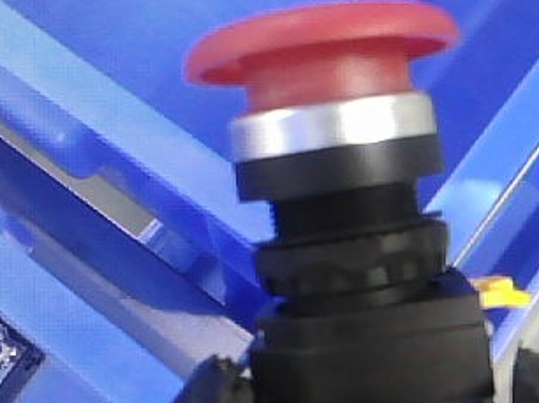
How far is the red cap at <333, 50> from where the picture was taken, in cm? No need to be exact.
approx. 11 centimeters
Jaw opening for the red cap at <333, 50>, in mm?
approx. 11 millimeters
